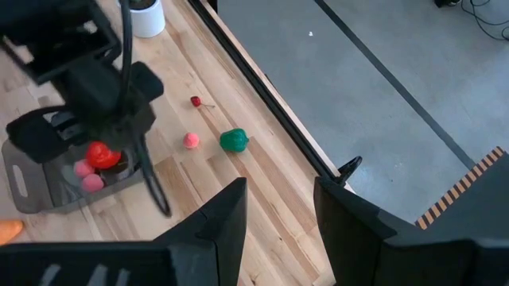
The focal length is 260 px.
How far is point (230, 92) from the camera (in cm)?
60.0
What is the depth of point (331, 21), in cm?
202.2
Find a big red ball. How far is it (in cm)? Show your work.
Pixel: (103, 158)
Edges: (88, 150), (115, 164)
Apparent span = √((115 - 88)² + (164 - 150)²) = 30 px
True span ≈ 5.2 cm
Distance = focal length · true span / apparent span = 260 · 5.2 / 30 = 45.1 cm
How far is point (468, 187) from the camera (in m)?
1.58
